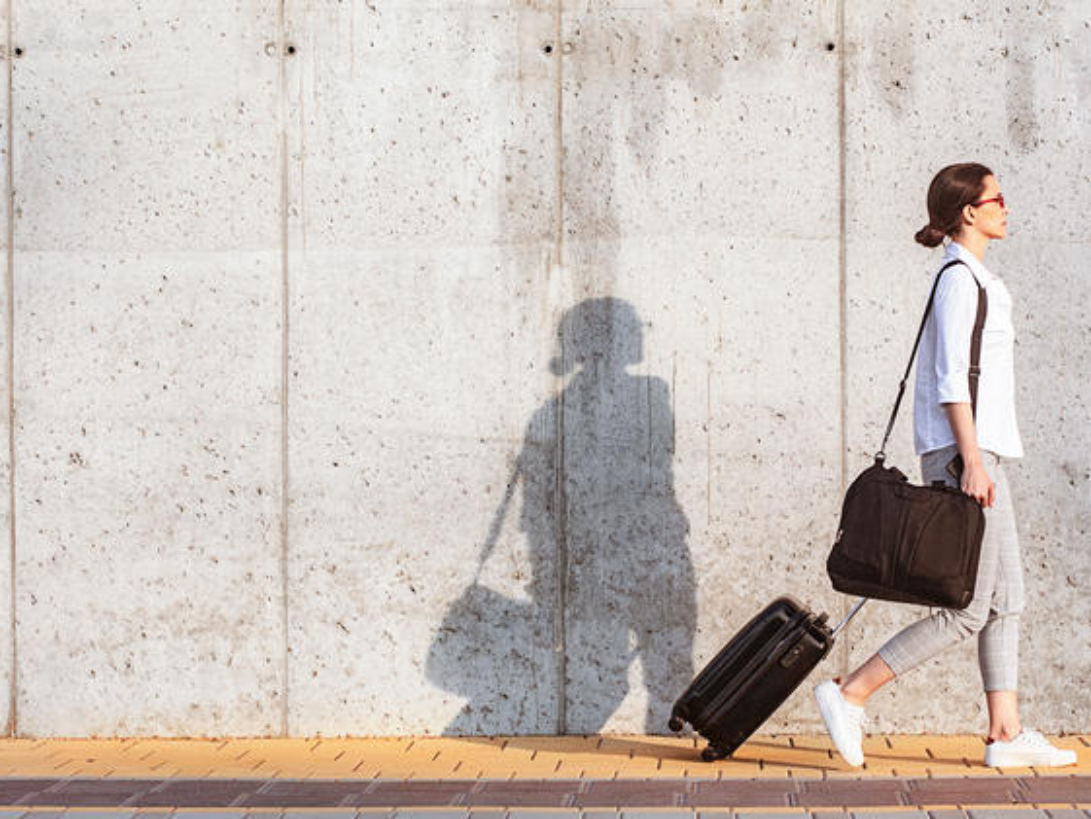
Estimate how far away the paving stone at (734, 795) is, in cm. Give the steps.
Endpoints: (687, 794), (793, 794)
Actual span ≈ 35.2 cm
Apparent span = 793 − 687 = 106 px
Focal length ≈ 2050 px
Depth = focal length × actual span / apparent span = 2050 × 35.2 / 106 = 680.8 cm
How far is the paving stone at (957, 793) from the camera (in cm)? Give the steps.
Endpoints: (912, 791), (1014, 791)
Actual span ≈ 33.4 cm
Apparent span = 1014 − 912 = 102 px
Depth = focal length × actual span / apparent span = 2050 × 33.4 / 102 = 671.3 cm
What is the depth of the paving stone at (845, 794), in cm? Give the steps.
Endpoints: (796, 793), (907, 792)
Actual span ≈ 36.4 cm
Apparent span = √((907 − 796)² + (793 − 792)²) = 111 px
Depth = focal length × actual span / apparent span = 2050 × 36.4 / 111 = 672.3 cm
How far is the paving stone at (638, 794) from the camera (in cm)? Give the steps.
Endpoints: (575, 793), (688, 793)
Actual span ≈ 37.4 cm
Apparent span = 688 − 575 = 113 px
Depth = focal length × actual span / apparent span = 2050 × 37.4 / 113 = 678.5 cm
